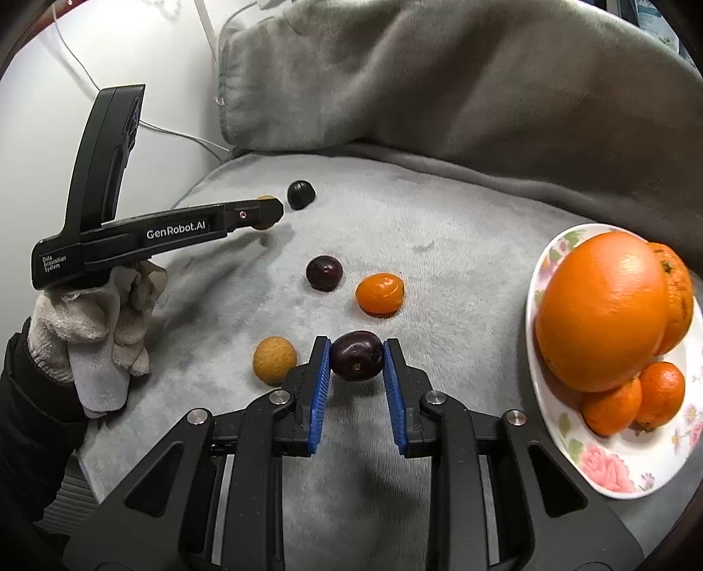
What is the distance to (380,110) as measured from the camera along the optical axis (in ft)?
0.73

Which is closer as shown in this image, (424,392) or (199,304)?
(424,392)

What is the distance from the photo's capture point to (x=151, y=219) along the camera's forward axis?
0.322ft

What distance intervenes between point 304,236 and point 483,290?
0.471ft

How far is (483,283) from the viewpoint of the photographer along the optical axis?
15.9cm

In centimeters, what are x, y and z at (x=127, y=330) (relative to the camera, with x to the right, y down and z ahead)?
(-14.6, 3.4, 12.6)

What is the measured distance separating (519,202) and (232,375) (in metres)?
0.26

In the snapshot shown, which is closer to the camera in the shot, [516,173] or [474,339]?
[474,339]

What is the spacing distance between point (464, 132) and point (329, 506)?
0.29m

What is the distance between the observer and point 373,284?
155 mm

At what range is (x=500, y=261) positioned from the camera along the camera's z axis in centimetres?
16.6

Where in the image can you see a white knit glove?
(88, 325)

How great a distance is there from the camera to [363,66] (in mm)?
191

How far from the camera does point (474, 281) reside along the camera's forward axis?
16.1cm

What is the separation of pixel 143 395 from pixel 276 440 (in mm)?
170

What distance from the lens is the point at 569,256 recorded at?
9.0 cm

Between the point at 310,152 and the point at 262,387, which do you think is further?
the point at 310,152

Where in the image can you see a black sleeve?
[31,422]

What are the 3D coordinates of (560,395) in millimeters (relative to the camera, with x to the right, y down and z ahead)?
(96, 55, 89)
